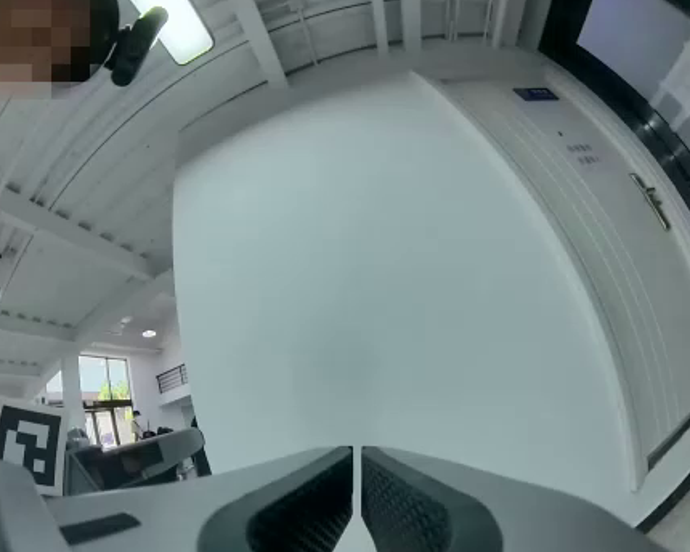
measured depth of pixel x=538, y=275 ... 64 cm
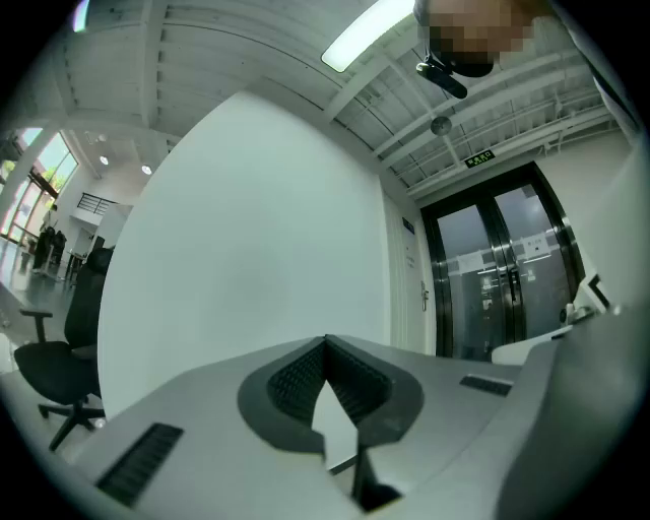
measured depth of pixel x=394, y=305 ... 108 cm
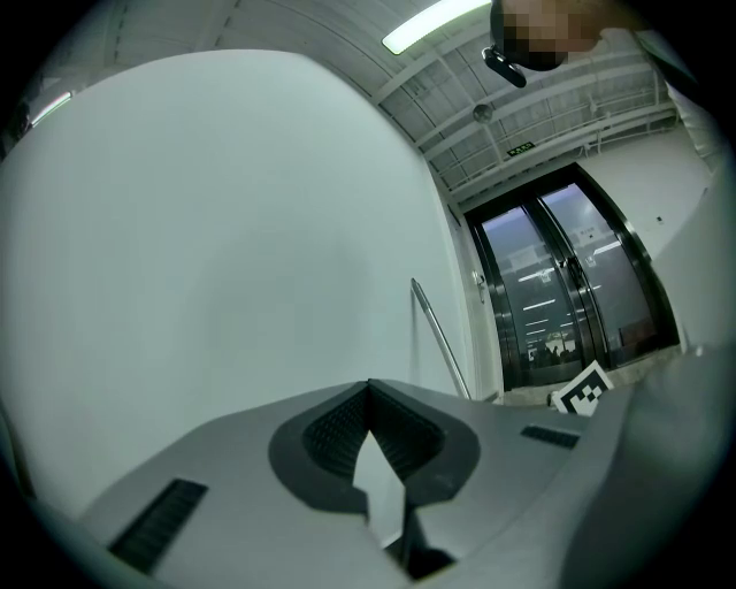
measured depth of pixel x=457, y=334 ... 65 cm
